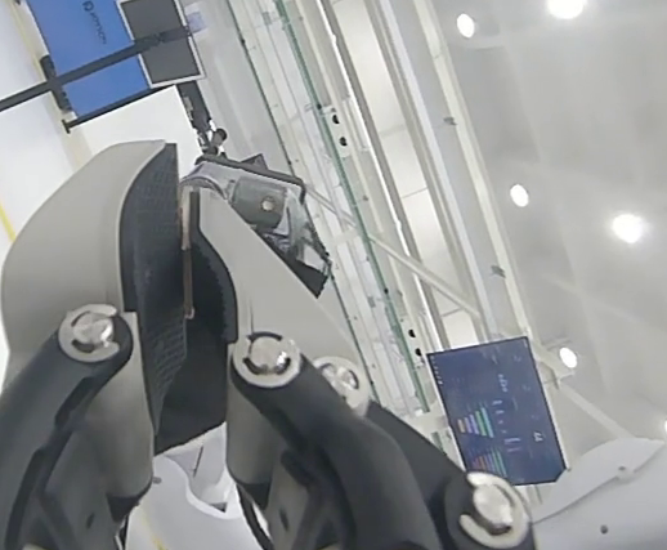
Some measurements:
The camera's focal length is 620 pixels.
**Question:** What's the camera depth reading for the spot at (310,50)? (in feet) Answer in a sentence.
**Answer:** I'd estimate 17.9 feet.

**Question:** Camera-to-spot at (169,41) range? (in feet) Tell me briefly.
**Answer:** Maybe 7.8 feet.

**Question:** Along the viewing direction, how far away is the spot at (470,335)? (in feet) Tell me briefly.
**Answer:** 20.1 feet.

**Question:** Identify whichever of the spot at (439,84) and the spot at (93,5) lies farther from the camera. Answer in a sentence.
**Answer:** It's the spot at (439,84).

